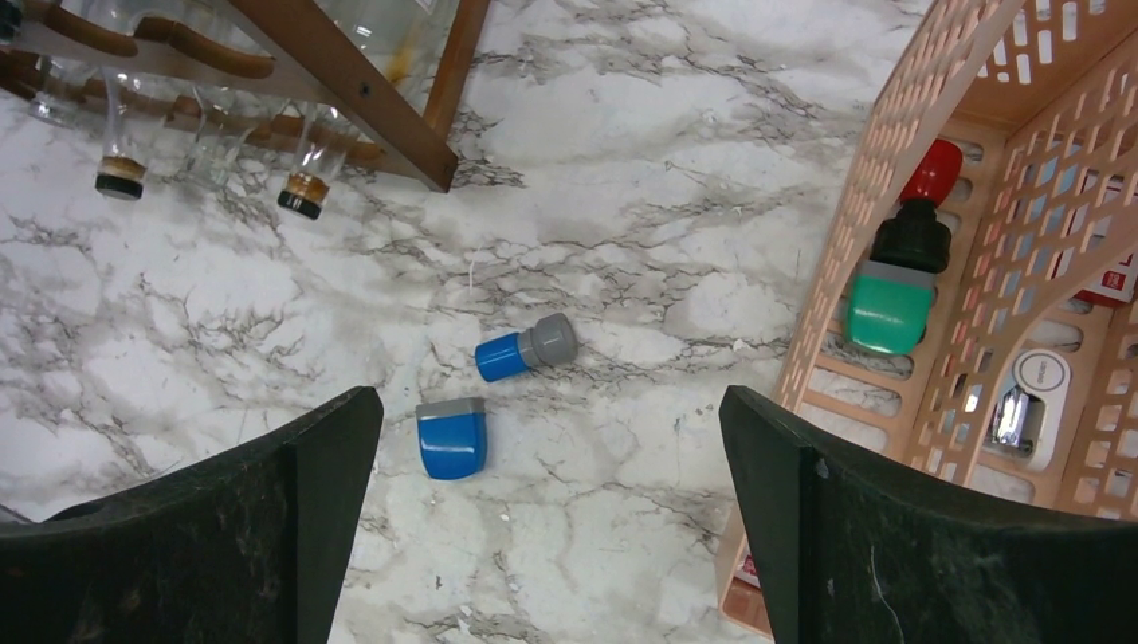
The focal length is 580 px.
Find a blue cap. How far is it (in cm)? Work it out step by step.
Pixel: (452, 419)
Edges: (449, 401), (457, 478)
Size in pixels = √((457 - 449)² + (478 - 401)²) = 77 px
True size ≈ 5.1 cm
Depth = focal length × true size / size in pixels = 580 × 5.1 / 77 = 38.4 cm
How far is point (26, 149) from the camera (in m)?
0.53
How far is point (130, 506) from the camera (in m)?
0.08
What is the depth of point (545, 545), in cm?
38.6
